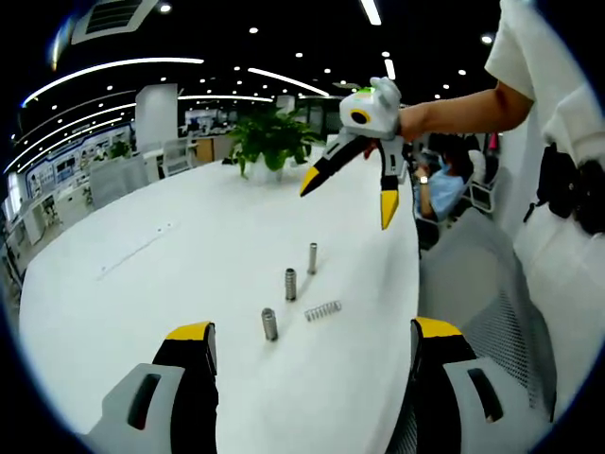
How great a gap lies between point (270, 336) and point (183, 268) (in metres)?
0.230

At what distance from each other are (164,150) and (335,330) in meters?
3.168

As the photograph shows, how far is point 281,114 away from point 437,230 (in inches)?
41.98

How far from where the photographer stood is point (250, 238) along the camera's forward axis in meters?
0.431

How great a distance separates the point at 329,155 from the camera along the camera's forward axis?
0.299 metres

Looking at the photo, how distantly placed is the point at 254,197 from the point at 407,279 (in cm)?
52.0

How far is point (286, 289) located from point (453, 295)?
0.276m

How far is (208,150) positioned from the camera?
380.5cm

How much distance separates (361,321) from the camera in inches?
10.37

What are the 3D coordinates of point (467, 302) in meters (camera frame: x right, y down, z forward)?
(0.242, 0.111, 0.224)

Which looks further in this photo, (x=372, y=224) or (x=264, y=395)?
(x=372, y=224)

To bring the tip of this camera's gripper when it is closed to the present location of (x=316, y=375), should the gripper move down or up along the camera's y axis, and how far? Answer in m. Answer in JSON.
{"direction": "down", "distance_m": 0.112}

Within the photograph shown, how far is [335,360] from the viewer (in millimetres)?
209

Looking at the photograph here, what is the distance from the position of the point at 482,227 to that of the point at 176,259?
0.591m

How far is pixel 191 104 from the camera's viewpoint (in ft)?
14.334

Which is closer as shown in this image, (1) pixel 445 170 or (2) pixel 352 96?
(2) pixel 352 96

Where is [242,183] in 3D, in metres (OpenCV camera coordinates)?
(-0.278, -0.193, 0.770)

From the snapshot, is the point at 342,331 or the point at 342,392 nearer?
the point at 342,392

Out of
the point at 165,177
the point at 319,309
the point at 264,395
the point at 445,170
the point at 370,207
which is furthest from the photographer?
the point at 165,177

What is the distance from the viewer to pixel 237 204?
0.586 meters

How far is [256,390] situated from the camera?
168 millimetres

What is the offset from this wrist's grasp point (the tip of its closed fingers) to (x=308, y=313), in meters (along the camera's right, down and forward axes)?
(-0.006, 0.061, 0.155)

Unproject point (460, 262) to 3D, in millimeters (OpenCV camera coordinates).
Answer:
(269, 57, 282)

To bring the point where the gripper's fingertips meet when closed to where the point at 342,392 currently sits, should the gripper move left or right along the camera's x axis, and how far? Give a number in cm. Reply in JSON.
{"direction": "right", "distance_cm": 3.3}

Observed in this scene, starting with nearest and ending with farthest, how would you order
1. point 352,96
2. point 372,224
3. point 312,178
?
point 352,96 < point 312,178 < point 372,224

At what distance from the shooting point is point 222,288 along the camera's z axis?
30.0cm

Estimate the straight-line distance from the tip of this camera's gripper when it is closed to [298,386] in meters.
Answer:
0.136
